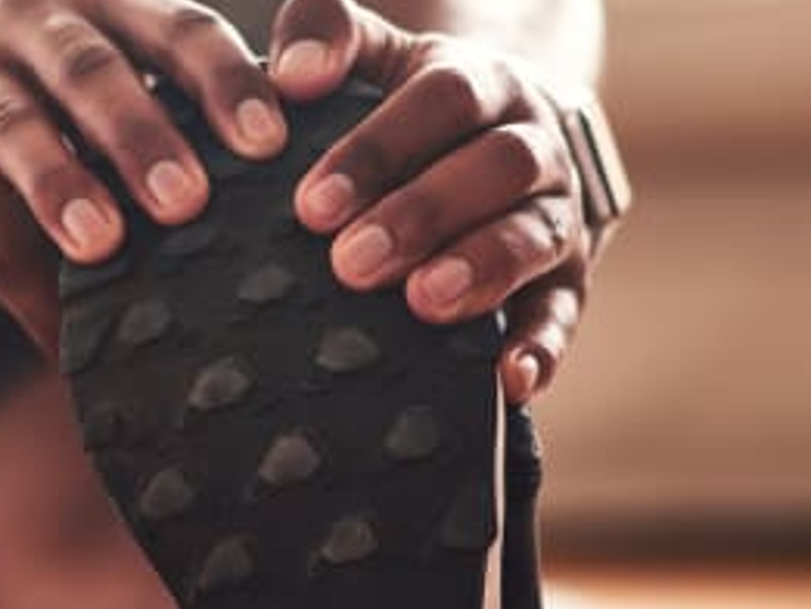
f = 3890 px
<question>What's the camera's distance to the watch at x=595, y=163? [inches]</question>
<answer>43.6 in</answer>
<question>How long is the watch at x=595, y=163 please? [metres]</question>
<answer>0.042 m</answer>
